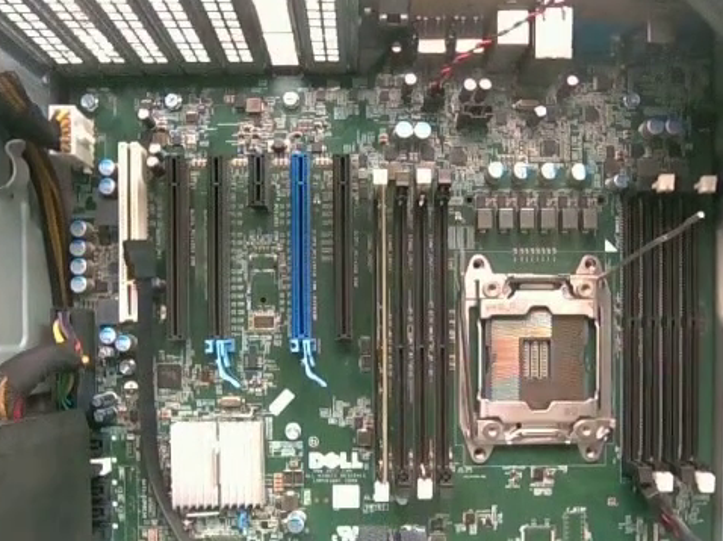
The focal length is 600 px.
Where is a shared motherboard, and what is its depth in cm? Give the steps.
Position in the image: (413, 339)
Endpoints: (99, 349), (710, 341)
Size in the image = sqrt((710 - 99)^2 + (349 - 341)^2) = 611 px
Physical size: about 30.3 cm
Distance = focal length * physical size / size in the image = 600 * 30.3 / 611 = 29.8 cm
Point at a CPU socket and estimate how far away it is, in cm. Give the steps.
Position in the image: (537, 331)
Endpoints: (536, 275), (536, 445)
Size in the image = 445 - 275 = 170 px
Physical size: about 8.3 cm
Distance = focal length * physical size / size in the image = 600 * 8.3 / 170 = 29.3 cm
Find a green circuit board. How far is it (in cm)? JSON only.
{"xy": [543, 513], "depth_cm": 29.9}
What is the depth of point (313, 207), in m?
0.296
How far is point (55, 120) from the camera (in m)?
0.255
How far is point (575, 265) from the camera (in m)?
0.297
